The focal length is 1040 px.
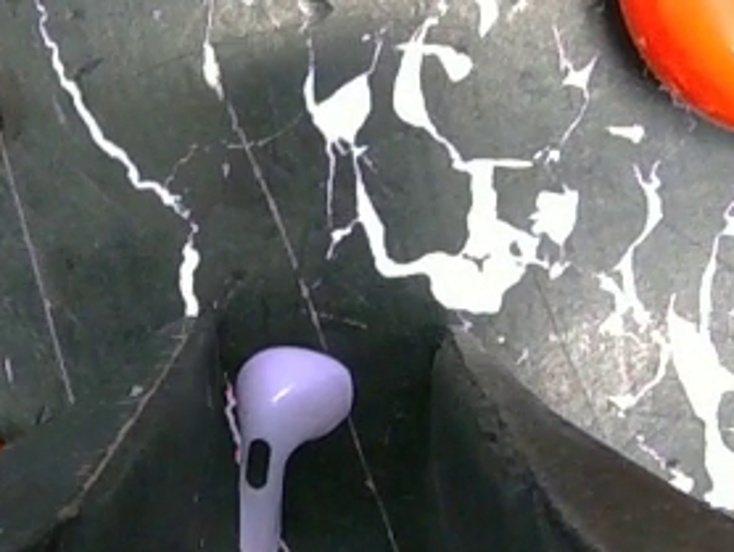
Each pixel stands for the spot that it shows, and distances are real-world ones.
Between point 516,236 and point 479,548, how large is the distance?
0.061 metres

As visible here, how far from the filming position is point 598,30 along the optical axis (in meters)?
0.145

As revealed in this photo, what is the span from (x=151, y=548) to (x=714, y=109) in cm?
8.8

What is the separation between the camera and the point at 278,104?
146mm

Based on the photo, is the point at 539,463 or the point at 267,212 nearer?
the point at 539,463

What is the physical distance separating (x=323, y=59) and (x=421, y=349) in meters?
0.044

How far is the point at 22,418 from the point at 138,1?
0.064 metres

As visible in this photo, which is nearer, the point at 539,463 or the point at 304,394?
the point at 539,463

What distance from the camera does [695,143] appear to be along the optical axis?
0.149 m

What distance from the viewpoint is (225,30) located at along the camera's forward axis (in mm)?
144

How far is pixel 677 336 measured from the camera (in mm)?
154

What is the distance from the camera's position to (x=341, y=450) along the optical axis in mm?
156

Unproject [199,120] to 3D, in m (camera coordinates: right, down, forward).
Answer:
(-0.024, -0.022, 0.146)

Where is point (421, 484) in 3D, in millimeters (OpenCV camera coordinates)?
(8, 31, 157)

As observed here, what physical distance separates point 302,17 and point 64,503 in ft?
0.275

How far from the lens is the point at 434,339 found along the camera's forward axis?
6.02 inches

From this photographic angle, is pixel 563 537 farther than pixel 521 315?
No

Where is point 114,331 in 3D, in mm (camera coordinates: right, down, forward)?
(-37, 8, 151)

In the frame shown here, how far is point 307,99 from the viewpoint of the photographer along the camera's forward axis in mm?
146

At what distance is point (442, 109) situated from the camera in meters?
0.147
